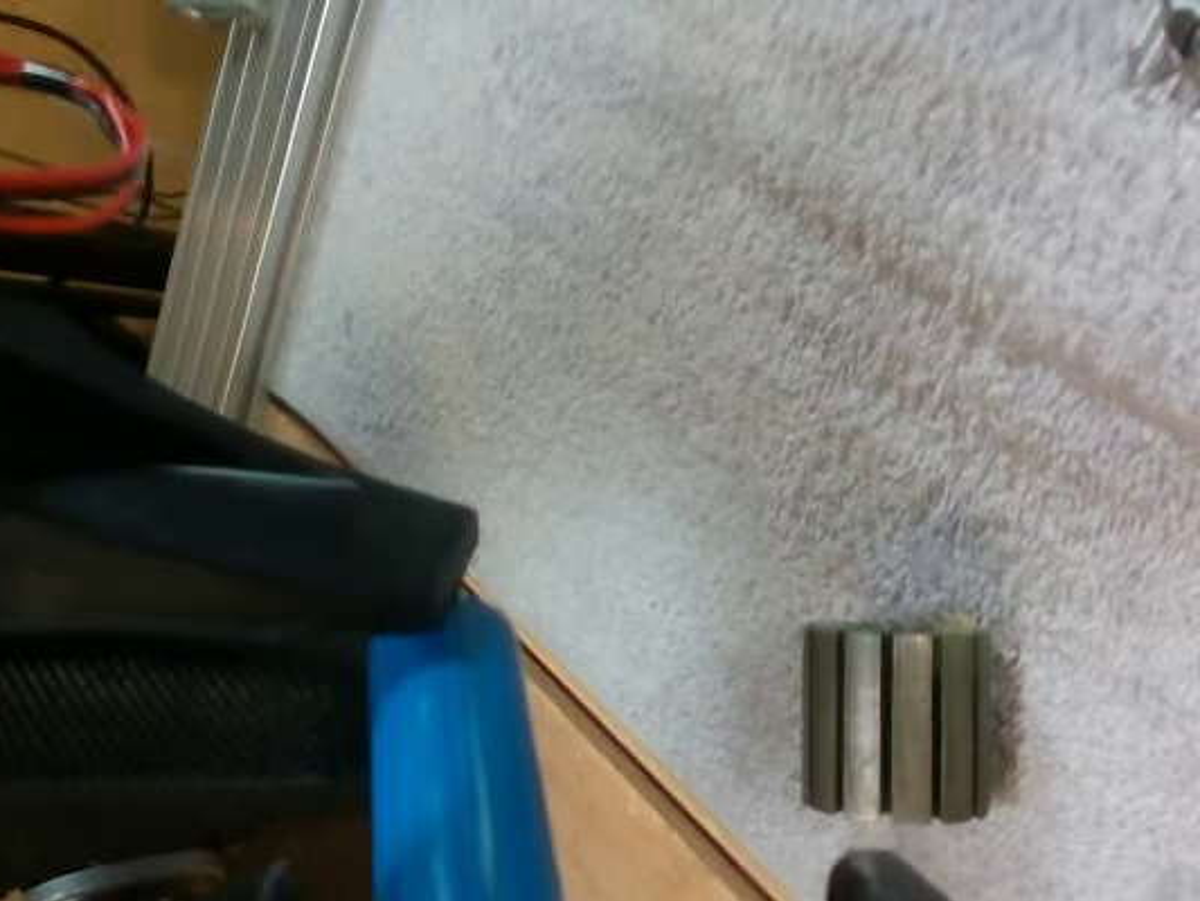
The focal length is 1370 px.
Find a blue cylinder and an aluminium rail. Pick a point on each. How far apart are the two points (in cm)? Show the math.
Blue cylinder: at (460, 868), depth ≈ 12.8 cm
Aluminium rail: at (269, 203), depth ≈ 54.8 cm
Difference in the image plane ≈ 19.3 cm
Depth difference = 54.8 − 12.8 = 42.0 cm
Total distance = √(difference in the image plane² + depth difference²) = √(19.3² + 42.0²) = 46.2 cm
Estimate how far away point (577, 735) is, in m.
0.422
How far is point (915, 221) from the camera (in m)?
0.324
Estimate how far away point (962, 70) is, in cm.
31.4
